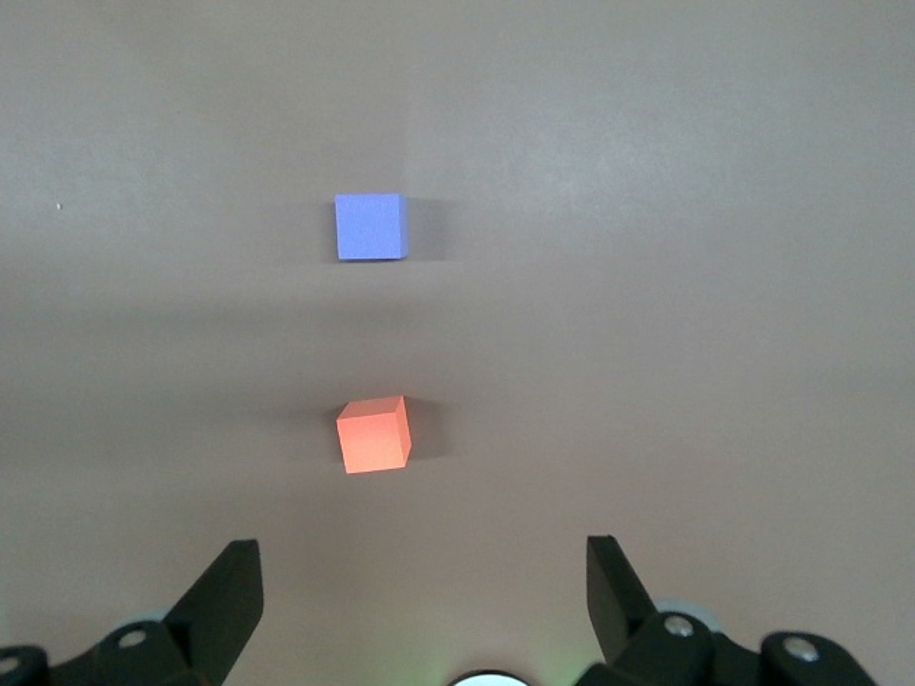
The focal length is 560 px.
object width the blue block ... 2.5 in.
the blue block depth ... 20.5 in.
